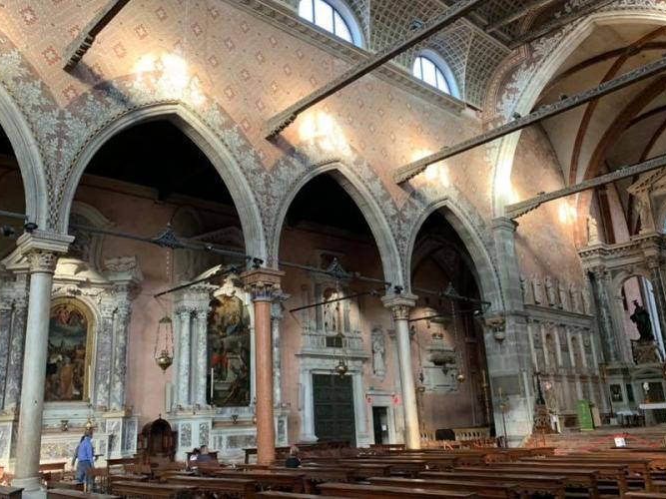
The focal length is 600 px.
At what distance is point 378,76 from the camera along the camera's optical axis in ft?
58.6

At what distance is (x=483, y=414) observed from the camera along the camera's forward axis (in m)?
25.1

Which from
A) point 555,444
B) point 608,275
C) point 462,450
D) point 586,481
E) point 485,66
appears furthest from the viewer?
point 608,275

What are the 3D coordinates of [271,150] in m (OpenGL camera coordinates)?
(-1.47, 2.35, -14.15)

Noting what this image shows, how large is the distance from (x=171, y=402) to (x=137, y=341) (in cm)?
188

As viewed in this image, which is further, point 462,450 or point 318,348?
point 318,348

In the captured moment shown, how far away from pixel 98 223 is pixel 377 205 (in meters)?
7.53

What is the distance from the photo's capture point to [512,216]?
20.9m

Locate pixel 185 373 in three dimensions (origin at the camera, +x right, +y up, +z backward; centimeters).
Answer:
(-400, -336, -1608)

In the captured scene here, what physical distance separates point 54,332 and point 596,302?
2070 cm

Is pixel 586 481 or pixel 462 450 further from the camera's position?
pixel 462 450

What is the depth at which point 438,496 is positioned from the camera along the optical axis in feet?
17.0

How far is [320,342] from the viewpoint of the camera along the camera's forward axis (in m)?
20.0

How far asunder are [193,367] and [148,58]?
27.2 ft

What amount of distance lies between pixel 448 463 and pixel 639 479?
2894 mm

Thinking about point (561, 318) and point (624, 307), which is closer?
point (561, 318)

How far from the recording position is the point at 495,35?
20851 mm

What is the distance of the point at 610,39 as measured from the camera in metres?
22.3

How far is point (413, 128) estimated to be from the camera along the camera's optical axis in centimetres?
1853

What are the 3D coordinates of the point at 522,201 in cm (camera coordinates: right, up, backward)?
(667, 170, -2136)

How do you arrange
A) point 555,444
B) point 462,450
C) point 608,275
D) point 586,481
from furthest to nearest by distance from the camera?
point 608,275
point 555,444
point 462,450
point 586,481

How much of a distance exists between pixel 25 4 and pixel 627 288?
2915cm

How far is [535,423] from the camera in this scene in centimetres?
1870
